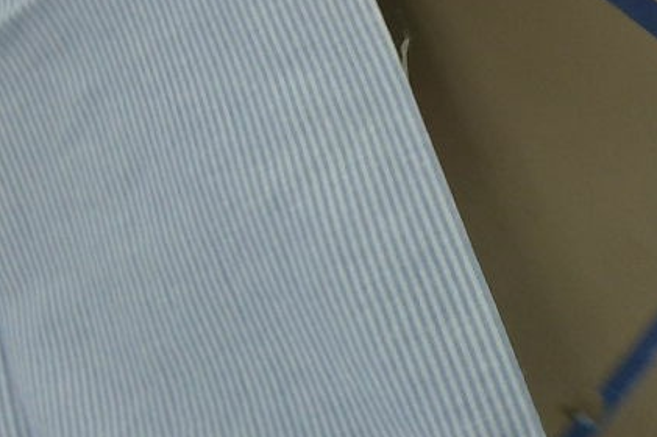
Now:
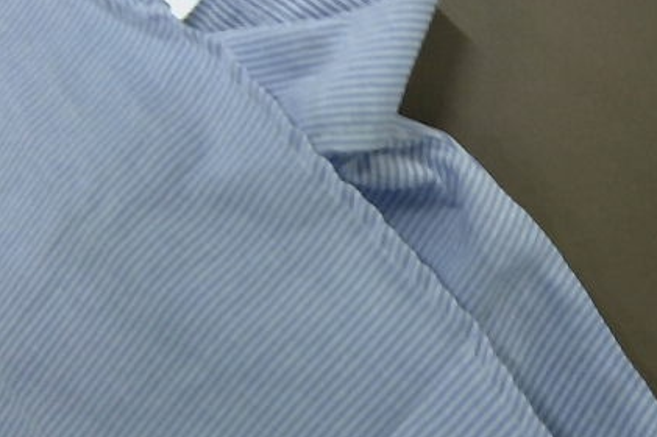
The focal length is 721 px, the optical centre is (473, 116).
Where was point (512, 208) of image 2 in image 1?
out of view
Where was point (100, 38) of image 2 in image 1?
out of view
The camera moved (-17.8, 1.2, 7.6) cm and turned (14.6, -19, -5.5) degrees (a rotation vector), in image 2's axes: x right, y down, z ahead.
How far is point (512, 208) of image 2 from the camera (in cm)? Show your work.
Same point in image 1: out of view, so can't triangulate
Depth by eye: about 19.7 cm
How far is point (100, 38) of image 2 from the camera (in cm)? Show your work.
Same point in image 1: out of view, so can't triangulate
Depth by eye: about 22.5 cm
